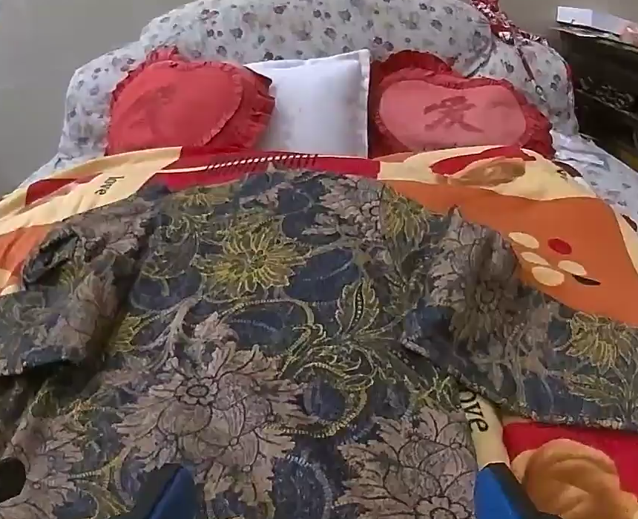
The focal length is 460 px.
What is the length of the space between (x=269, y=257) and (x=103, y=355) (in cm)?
17.7

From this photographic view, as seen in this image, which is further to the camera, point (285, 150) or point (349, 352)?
point (285, 150)

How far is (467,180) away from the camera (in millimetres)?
635

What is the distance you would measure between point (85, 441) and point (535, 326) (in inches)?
15.81

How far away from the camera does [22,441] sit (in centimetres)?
27.9

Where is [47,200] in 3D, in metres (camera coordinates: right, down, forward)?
(-0.395, -0.104, 0.586)

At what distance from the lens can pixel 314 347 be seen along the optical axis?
0.356m

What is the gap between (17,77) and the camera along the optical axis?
50.19 inches

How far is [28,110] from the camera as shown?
1.339m

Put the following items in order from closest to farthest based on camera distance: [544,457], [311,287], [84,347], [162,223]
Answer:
[544,457] < [84,347] < [311,287] < [162,223]

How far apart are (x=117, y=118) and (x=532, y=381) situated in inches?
39.63

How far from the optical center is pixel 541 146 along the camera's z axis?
0.912 meters

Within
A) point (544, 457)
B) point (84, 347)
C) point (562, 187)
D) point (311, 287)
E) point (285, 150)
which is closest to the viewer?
point (544, 457)

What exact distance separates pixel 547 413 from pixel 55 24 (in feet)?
5.494

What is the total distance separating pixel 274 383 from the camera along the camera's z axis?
0.324 m

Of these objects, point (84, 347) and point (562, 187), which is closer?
point (84, 347)

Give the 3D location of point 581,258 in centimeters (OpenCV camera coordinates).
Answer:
(31.4, -1.4, 48.9)

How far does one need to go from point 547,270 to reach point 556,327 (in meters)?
0.071

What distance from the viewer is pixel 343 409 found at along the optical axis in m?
0.304

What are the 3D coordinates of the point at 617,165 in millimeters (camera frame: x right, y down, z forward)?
(704, -262, 917)

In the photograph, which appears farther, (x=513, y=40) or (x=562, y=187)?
(x=513, y=40)

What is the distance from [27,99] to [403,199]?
149.1 cm

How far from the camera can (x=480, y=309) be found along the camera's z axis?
14.87 inches
